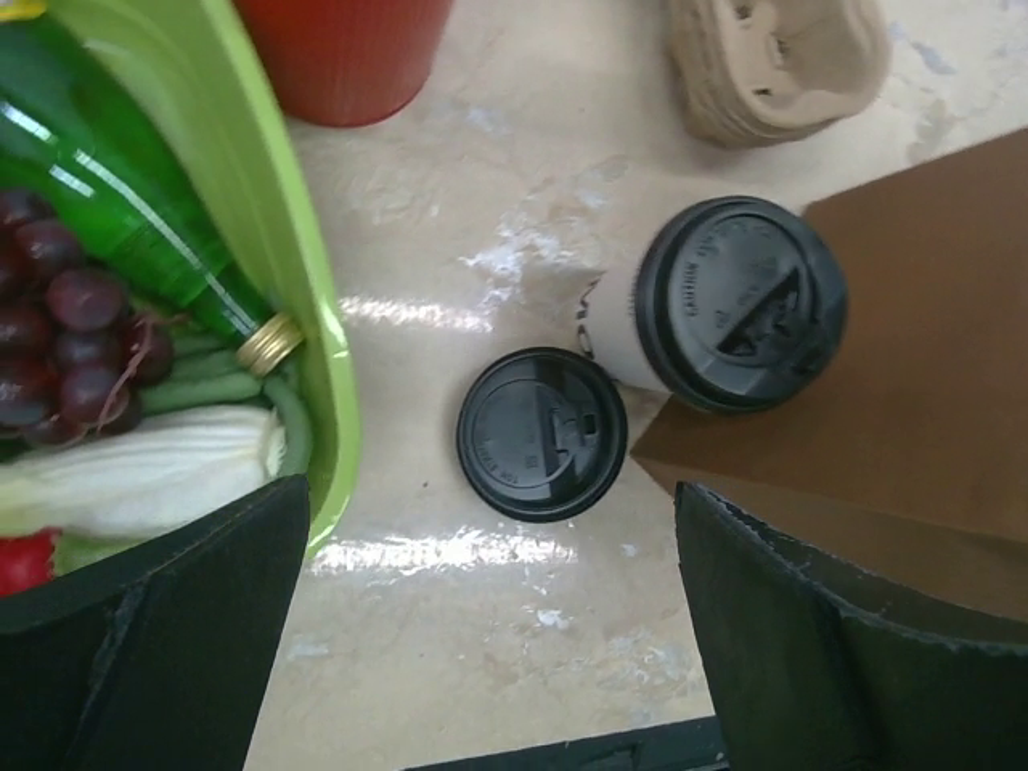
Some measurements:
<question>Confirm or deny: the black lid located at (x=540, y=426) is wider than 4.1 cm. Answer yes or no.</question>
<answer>yes</answer>
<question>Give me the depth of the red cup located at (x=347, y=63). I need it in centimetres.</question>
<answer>25.4</answer>
